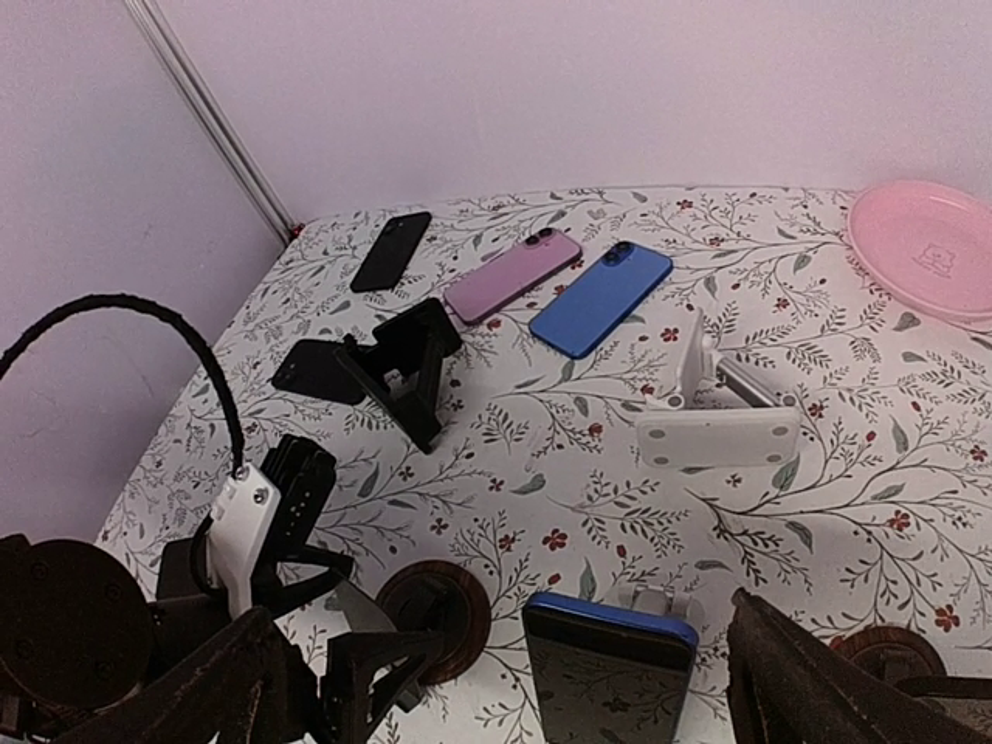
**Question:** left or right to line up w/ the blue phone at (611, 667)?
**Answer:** right

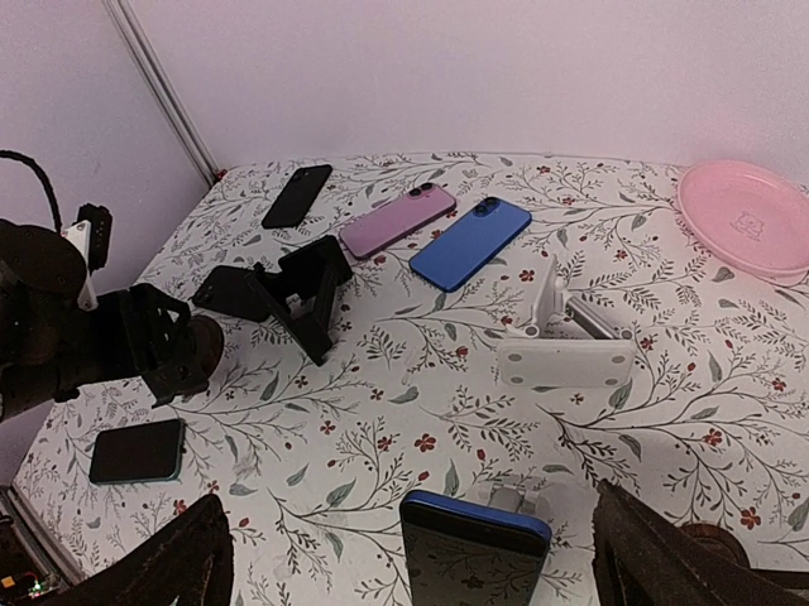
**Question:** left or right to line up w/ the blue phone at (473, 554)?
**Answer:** right

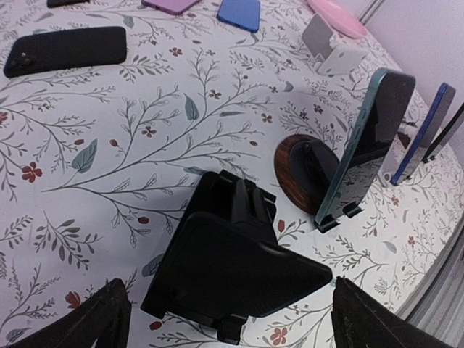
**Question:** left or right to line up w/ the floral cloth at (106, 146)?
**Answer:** left

